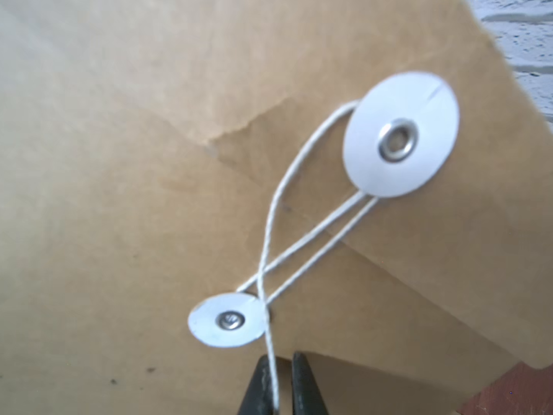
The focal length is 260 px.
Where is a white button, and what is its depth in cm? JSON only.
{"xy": [411, 106], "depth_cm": 5.7}
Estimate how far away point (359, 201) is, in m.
0.067
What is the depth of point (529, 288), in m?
0.082
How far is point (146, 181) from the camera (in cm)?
6.2
